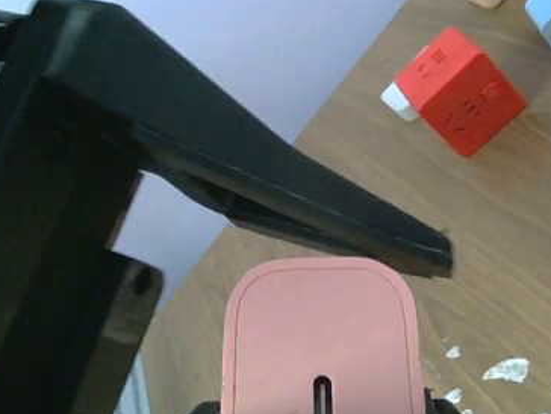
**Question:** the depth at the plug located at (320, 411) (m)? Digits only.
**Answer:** 0.080

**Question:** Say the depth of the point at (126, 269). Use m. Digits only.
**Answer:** 0.146

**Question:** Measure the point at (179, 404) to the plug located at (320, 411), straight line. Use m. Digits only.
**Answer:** 0.503

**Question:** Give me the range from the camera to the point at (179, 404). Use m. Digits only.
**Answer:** 0.549

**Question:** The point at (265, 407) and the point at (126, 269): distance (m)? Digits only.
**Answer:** 0.077

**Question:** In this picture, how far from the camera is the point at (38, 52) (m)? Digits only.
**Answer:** 0.111

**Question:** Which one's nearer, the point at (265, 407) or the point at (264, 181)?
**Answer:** point at (265, 407)

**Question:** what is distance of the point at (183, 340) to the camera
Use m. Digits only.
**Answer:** 0.613

